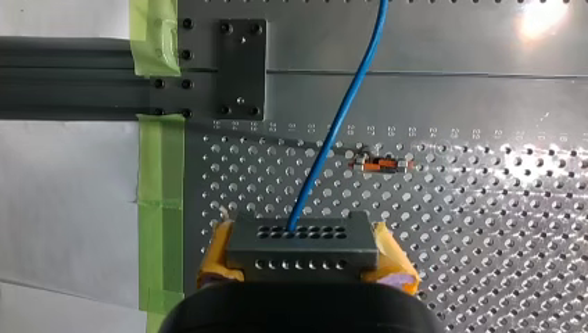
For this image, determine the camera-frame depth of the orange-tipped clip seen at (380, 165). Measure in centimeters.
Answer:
26.8 cm
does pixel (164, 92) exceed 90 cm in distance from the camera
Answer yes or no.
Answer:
no
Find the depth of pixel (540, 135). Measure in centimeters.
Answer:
40.0 cm
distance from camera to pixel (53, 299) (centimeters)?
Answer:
48.5 cm
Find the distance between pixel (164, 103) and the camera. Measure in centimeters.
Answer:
44.1 cm
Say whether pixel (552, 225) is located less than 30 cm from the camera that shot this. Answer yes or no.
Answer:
no
